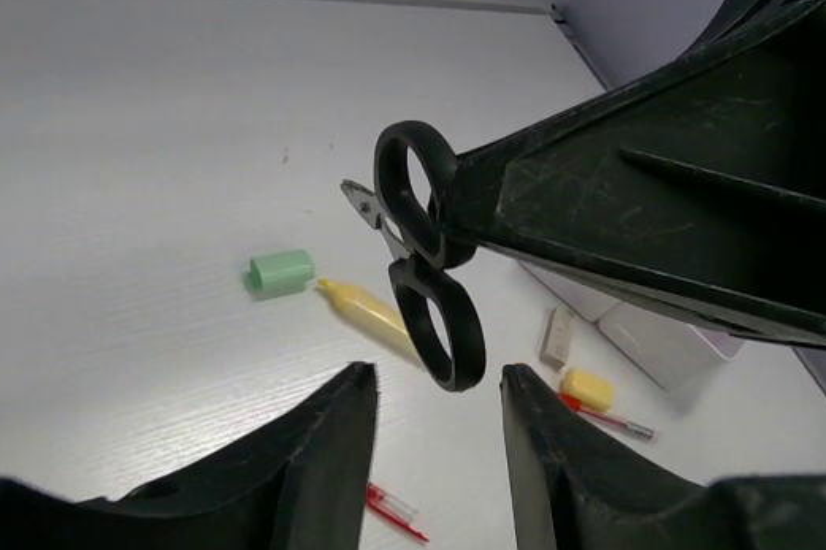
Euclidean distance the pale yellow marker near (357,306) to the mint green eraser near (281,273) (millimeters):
56
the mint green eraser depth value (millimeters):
410
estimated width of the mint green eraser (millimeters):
27
